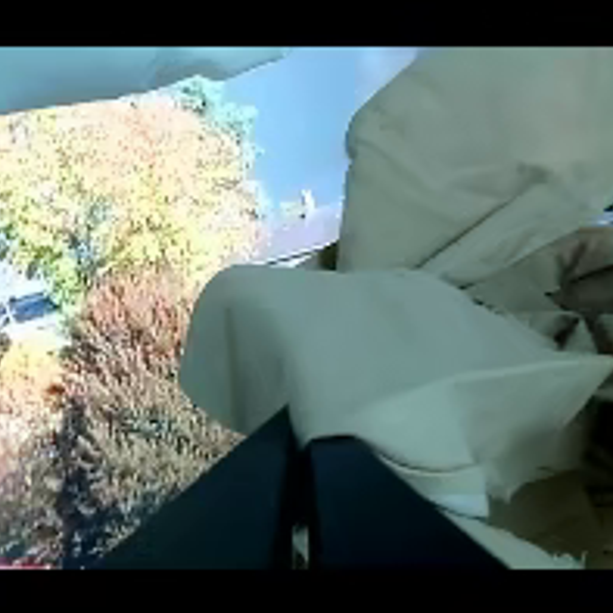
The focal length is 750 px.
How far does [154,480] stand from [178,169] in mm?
165

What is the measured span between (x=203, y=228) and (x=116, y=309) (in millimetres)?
61

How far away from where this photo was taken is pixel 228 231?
396mm

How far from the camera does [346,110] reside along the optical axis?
16.00 inches

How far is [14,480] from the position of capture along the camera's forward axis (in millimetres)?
373

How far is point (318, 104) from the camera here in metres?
0.401

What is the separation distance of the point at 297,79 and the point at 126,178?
10.4cm

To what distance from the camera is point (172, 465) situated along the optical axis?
1.314 ft

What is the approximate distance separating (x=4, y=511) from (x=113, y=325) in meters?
0.110

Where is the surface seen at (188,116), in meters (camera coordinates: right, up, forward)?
(-0.060, 0.096, 0.377)

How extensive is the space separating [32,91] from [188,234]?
0.100 m

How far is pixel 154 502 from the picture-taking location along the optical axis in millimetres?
400

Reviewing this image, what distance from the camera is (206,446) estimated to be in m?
0.406

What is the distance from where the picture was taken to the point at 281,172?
0.400m

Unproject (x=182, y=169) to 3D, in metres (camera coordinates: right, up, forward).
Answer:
(-0.063, 0.070, 0.381)

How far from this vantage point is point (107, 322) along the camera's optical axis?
37.7 centimetres

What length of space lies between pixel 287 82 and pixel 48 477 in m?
0.240

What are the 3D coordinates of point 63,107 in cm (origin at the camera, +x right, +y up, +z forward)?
(-11.6, 9.6, 35.6)
